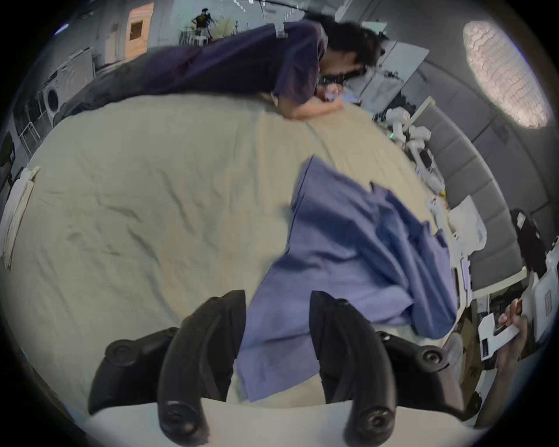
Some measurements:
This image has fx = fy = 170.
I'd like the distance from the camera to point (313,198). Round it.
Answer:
About 0.23 m.
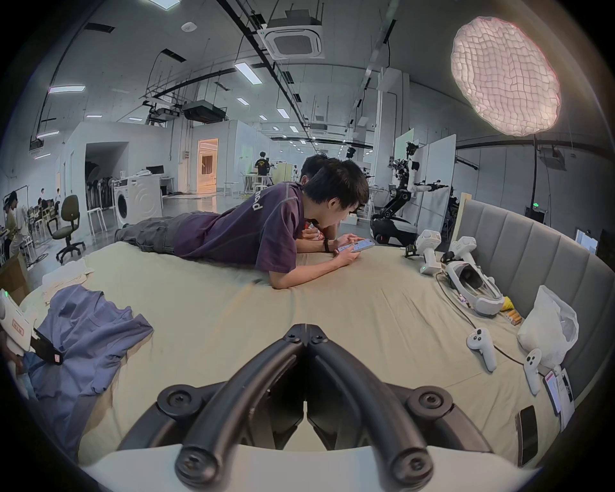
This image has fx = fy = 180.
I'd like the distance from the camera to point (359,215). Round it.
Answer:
About 3.88 m.
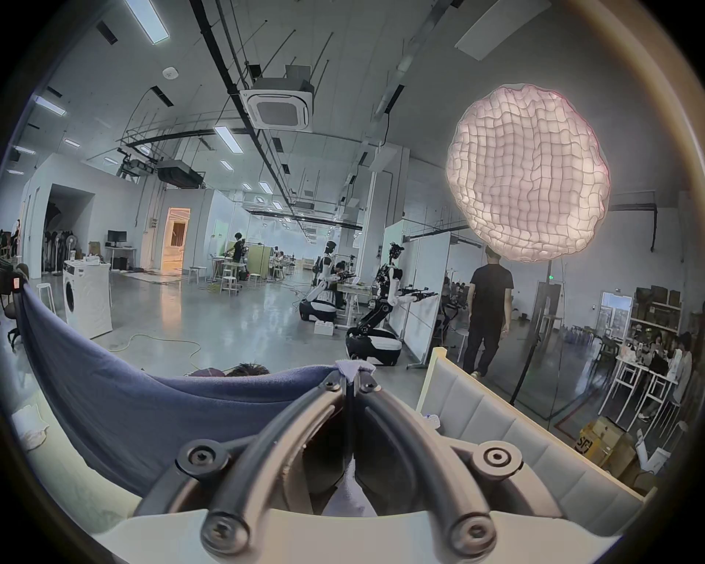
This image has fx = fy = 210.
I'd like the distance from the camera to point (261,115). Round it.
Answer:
About 2.27 m.
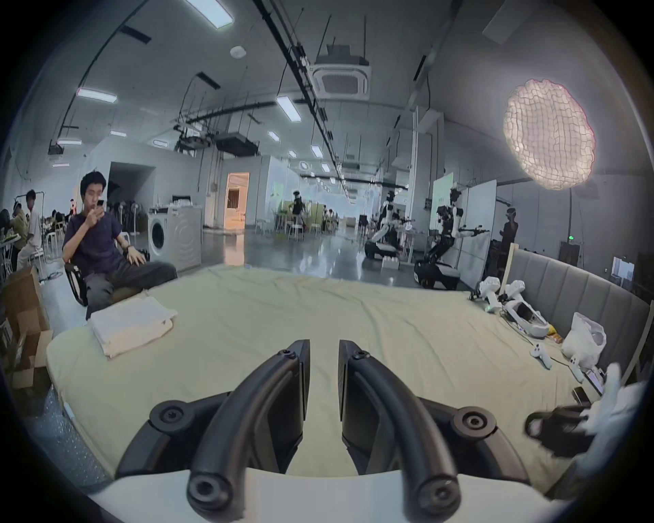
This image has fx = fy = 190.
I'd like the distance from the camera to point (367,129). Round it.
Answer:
About 6.13 m.
